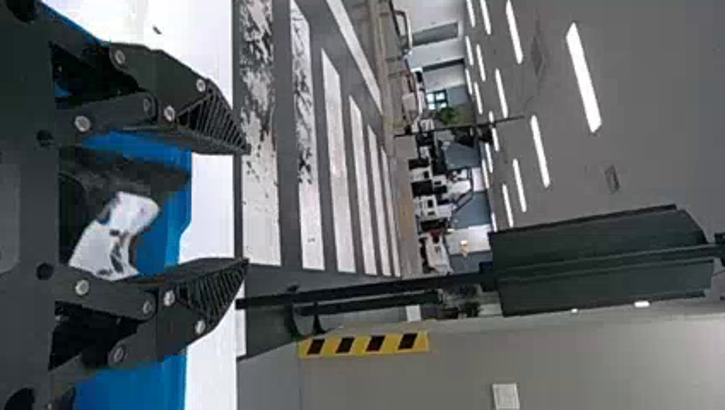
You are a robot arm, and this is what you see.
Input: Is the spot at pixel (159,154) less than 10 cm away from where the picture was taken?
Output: no
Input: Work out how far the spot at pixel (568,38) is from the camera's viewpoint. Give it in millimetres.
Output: 4263 mm
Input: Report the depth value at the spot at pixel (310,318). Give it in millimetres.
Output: 2421 mm
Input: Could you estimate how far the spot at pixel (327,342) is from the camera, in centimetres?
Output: 222.6 cm
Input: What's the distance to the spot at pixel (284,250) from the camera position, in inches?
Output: 90.6 in
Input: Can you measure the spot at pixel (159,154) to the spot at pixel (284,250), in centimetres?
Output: 205.3 cm
